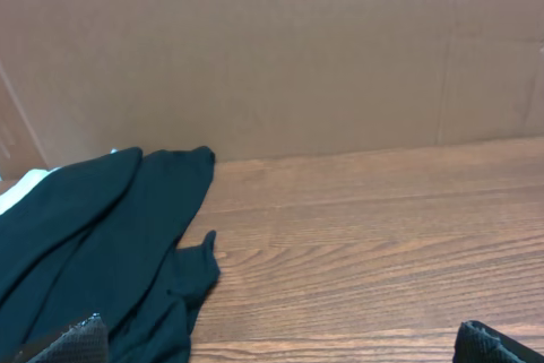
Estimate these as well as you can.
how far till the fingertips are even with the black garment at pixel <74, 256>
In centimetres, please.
about 23.9 centimetres
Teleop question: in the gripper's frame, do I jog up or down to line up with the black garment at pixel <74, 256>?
down
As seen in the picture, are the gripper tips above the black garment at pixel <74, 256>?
no
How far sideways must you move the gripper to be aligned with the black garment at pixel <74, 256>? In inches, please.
8.4 inches to the left
